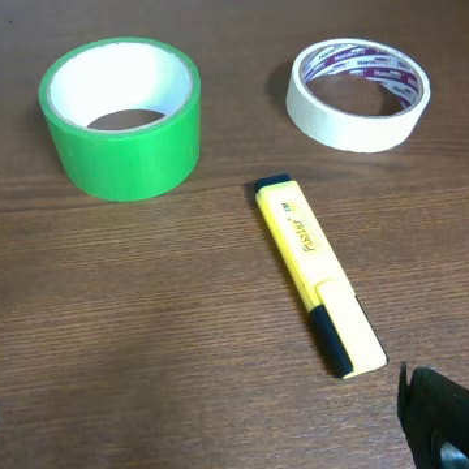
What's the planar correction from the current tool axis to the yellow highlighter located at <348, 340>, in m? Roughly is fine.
0.07 to the right, 0.05 down

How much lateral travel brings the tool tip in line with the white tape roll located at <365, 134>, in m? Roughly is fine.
0.10 to the right

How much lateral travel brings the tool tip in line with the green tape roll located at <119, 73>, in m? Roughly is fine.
0.05 to the left

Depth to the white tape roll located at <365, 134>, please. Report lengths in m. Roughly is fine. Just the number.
0.26

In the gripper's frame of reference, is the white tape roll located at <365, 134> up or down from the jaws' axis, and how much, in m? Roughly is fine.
0.02 up

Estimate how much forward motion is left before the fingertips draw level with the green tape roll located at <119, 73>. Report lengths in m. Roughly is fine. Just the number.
0.22

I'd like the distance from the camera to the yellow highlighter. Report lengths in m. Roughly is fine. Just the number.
0.19

